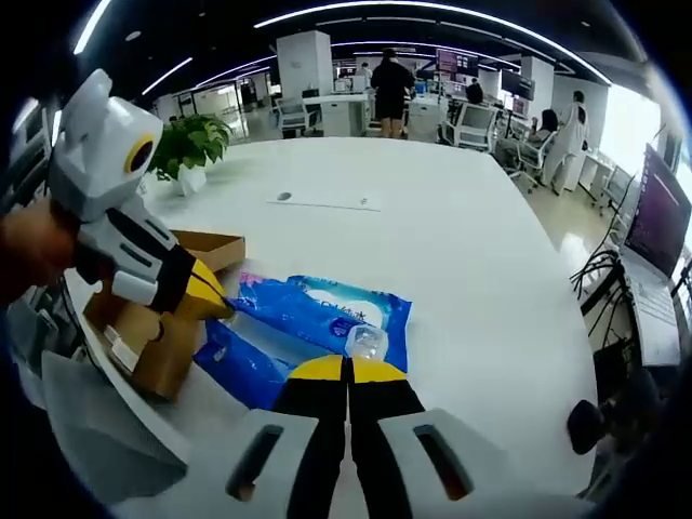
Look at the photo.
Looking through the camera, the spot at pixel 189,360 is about 25 centimetres away.
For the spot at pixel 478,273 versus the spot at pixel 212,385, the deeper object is the spot at pixel 478,273.
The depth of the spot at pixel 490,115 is 173 centimetres.
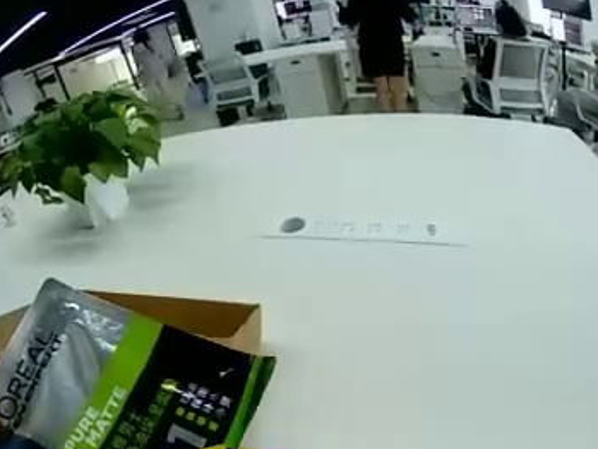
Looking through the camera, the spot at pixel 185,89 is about 498 centimetres away.
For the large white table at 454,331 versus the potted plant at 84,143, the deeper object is the potted plant.
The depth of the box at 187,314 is 38 centimetres.
